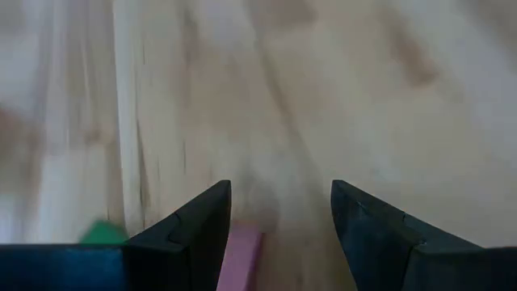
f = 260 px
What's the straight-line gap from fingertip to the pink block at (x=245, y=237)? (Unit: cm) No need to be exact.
3 cm
